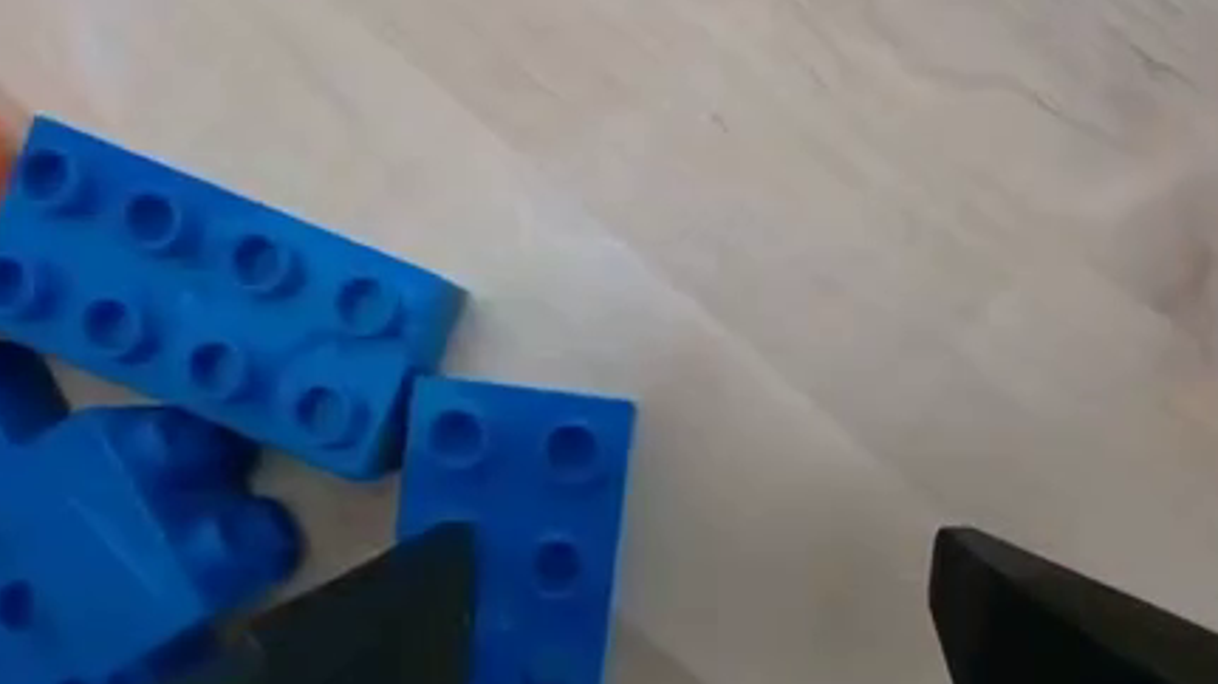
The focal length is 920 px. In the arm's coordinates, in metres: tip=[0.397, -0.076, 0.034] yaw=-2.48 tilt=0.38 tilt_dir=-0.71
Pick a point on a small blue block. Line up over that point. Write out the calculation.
Small blue block: pixel (529, 589)
Spot straight below the gripper: (720, 512)
Offset right in the image ≈ -0.027 m
Offset up in the image ≈ -0.008 m
Image right, in the arm's axes = (cos(yaw), sin(yaw)) = (cos(-2.48), sin(-2.48)) = (-0.789, -0.614)
Image up, in the arm's axes = (-sin(yaw), cos(yaw)) = (0.614, -0.789)
Move = offset right · image right + offset up · image up = -0.027 · (-0.789, -0.614) + (-0.008) · (0.614, -0.789) = (0.016, 0.023) m
New position = tip + move = (0.397, -0.076) + (0.016, 0.023) = (0.413, -0.053) m
Distance to move = √(0.016² + 0.023²) = 0.028 m
Lined up before moving (within 0.02 m)? 0.028 ≥ 0.02, so no
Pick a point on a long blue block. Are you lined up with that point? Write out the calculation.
Long blue block: pixel (221, 323)
Spot straight below the gripper: (720, 512)
Offset right in the image ≈ -0.073 m
Offset up in the image ≈ 0.029 m
Image right, in the arm's axes = (cos(yaw), sin(yaw)) = (cos(-2.48), sin(-2.48)) = (-0.789, -0.614)
Image up, in the arm's axes = (-sin(yaw), cos(yaw)) = (0.614, -0.789)
Move = offset right · image right + offset up · image up = -0.073 · (-0.789, -0.614) + 0.029 · (0.614, -0.789) = (0.075, 0.022) m
New position = tip + move = (0.397, -0.076) + (0.075, 0.022) = (0.472, -0.054) m
Distance to move = √(0.075² + 0.022²) = 0.078 m
Lined up (within 0.02 m)? 0.078 ≥ 0.02, so no
